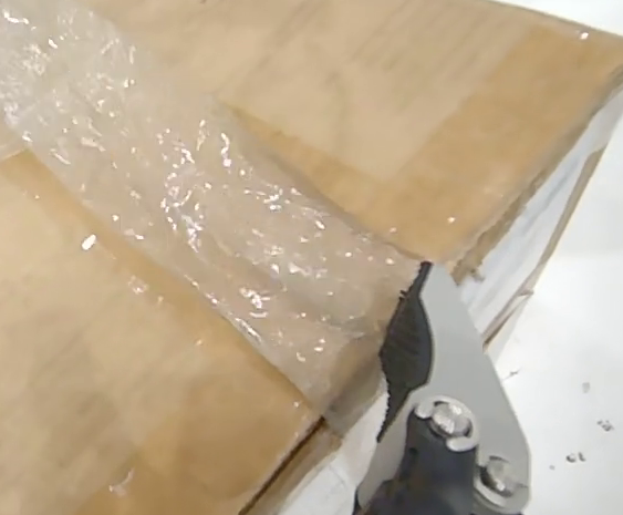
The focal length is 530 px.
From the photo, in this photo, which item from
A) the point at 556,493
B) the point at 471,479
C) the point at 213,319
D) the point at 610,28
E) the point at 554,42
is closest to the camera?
the point at 471,479

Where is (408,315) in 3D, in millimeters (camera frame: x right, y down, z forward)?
(19, 11, 117)

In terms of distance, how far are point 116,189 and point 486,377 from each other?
117 mm

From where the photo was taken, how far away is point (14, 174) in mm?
180

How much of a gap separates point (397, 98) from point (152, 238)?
85 mm

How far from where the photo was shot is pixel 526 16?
18.4cm

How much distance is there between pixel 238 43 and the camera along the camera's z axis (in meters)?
0.19

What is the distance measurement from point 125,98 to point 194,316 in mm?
88

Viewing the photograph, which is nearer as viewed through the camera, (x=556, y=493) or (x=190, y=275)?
(x=190, y=275)

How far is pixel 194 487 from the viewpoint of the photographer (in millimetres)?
122

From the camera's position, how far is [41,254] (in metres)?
0.16

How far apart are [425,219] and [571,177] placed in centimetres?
6.6

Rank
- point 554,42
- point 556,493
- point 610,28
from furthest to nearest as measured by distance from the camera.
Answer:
point 610,28 > point 556,493 > point 554,42

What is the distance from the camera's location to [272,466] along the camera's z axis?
0.12 meters

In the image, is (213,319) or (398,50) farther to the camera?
(398,50)

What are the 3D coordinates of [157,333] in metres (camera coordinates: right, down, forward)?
(-0.041, 0.021, 0.143)

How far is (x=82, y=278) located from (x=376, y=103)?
10.5 centimetres

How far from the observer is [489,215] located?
149 mm

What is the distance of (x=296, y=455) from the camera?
0.13 meters

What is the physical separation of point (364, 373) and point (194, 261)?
0.175ft

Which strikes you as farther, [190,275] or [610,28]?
[610,28]

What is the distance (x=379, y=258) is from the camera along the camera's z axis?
0.14 m

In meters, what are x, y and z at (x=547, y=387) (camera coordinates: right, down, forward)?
(0.109, 0.061, 0.292)
